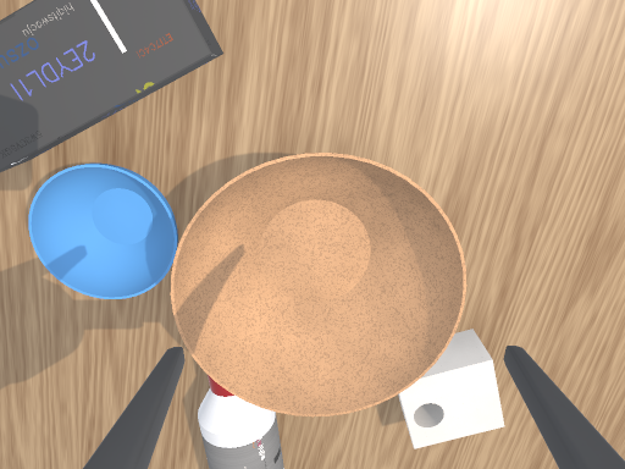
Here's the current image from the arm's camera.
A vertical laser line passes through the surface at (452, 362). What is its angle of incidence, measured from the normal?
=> about 90°
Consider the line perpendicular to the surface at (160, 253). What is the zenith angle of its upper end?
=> about 53°
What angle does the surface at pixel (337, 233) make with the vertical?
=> about 90°
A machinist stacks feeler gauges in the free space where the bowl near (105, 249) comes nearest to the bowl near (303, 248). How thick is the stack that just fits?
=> about 1.6 centimetres
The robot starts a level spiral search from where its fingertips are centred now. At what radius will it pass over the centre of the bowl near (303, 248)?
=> about 5.4 centimetres
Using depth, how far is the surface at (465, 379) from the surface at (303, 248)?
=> about 14.5 centimetres
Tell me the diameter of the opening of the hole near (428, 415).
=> about 2.2 centimetres
